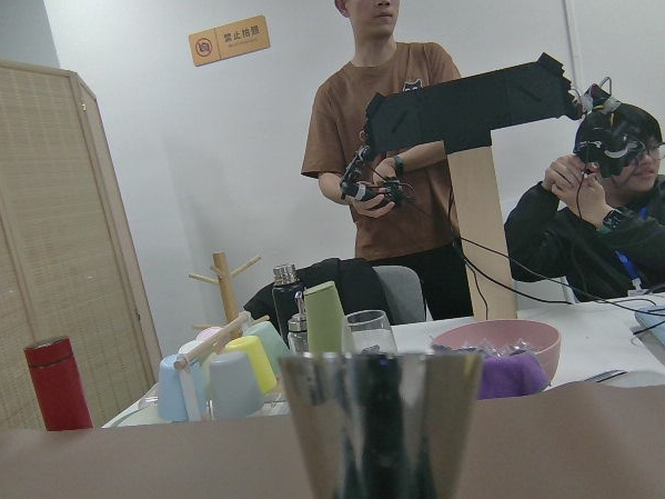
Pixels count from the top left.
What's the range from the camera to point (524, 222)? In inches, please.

Depth: 50.6 inches.

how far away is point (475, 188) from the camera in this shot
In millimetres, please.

I'd say 1128 millimetres.

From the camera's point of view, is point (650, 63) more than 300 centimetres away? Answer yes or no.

No

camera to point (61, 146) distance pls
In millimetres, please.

Approximately 1742 millimetres.

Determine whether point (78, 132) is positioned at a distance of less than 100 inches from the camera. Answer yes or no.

Yes

